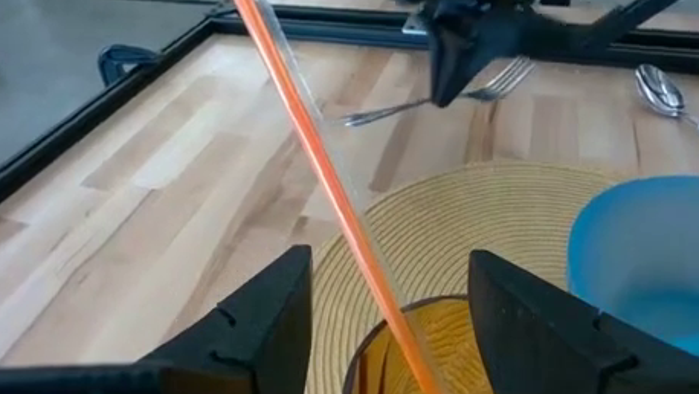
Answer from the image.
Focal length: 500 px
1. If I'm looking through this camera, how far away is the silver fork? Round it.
60 cm or so.
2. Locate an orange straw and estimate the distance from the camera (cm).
(298, 106), 20 cm
